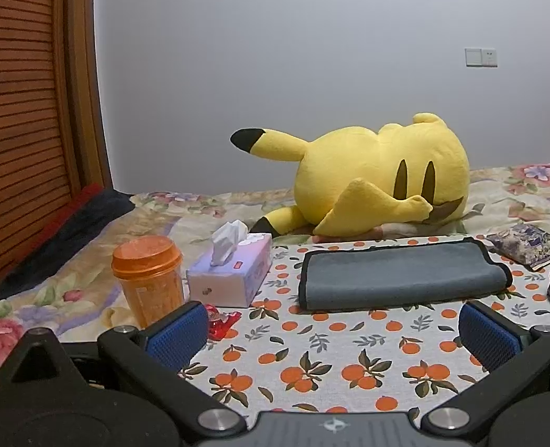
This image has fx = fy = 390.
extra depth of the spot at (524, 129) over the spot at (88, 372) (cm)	159
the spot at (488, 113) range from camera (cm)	169
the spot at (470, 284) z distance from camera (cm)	49
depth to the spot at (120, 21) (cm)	179
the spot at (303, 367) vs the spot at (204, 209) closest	spot at (303, 367)
